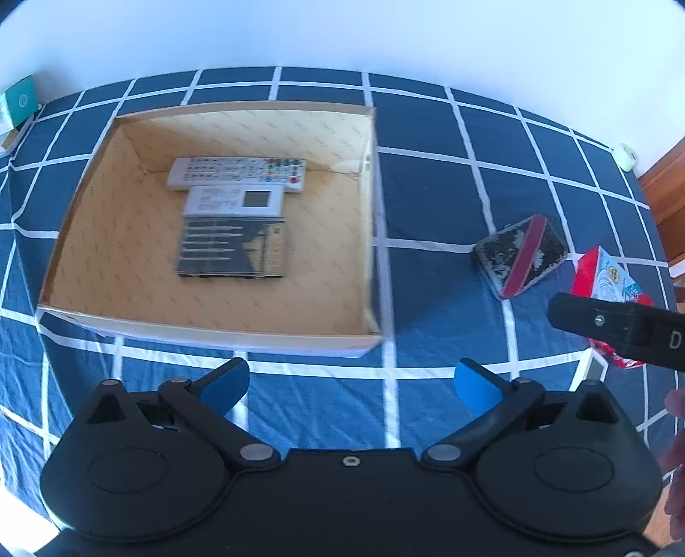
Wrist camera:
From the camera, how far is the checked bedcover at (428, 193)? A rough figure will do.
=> approximately 40 centimetres
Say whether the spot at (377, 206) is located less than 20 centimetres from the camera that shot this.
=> no
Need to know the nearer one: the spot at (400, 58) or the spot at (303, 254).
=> the spot at (303, 254)
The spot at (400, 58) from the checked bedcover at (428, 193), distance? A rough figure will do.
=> approximately 28 centimetres
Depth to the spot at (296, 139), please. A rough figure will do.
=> approximately 34 centimetres
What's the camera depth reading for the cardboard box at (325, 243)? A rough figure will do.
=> approximately 35 centimetres
